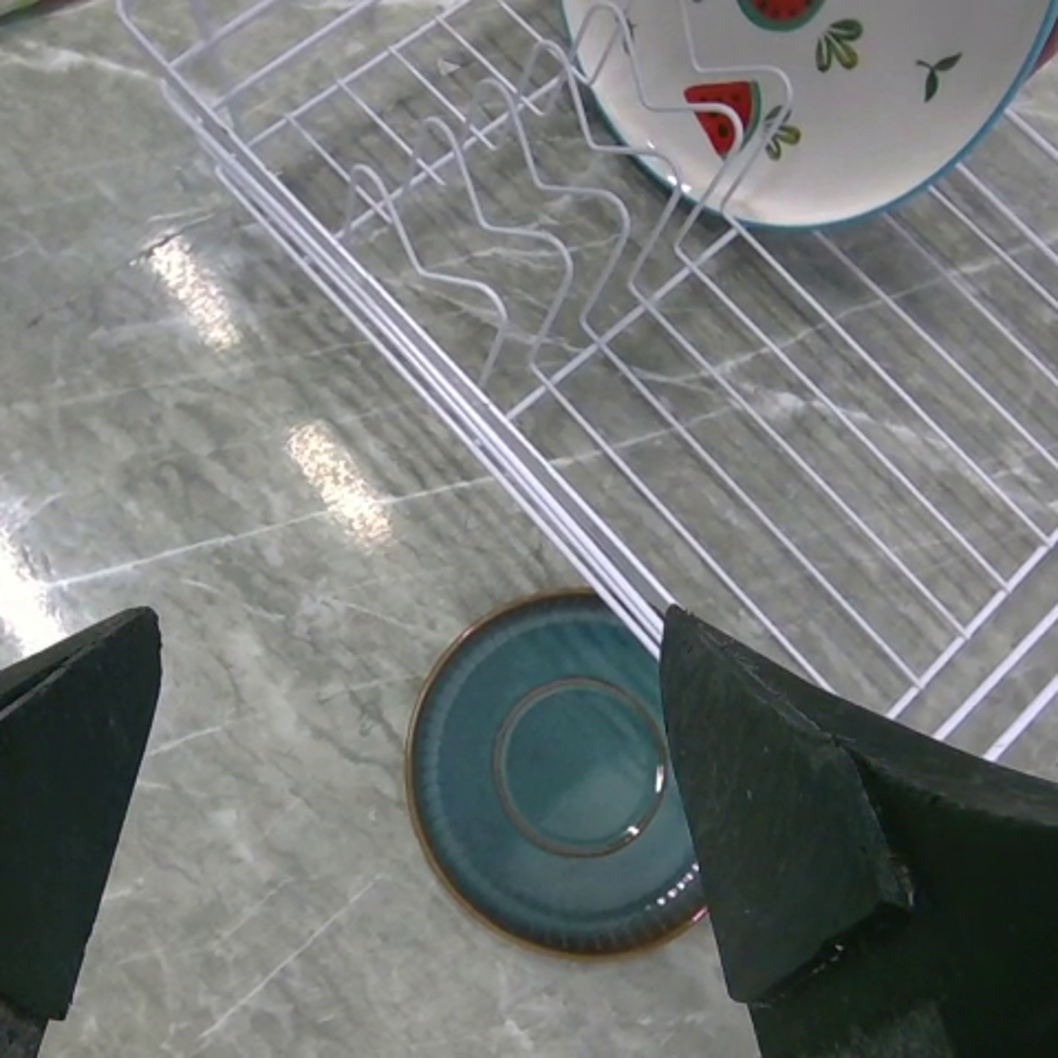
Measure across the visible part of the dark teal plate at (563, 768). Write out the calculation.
Physical size ≈ 13.4 cm
Edges: (507, 609), (577, 952)
Apparent size = sqrt((577 - 507)^2 + (952 - 609)^2) = 350 px
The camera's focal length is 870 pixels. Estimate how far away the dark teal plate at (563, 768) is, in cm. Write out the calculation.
Depth = focal length * physical size / apparent size = 870 * 13.4 / 350 = 33.3 cm
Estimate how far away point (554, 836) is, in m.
0.342
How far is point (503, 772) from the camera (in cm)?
34.6
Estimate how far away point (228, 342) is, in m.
0.389
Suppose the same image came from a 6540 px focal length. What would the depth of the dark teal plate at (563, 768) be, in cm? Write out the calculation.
Depth = focal length * physical size / apparent size = 6540 * 13.4 / 350 = 250.4 cm
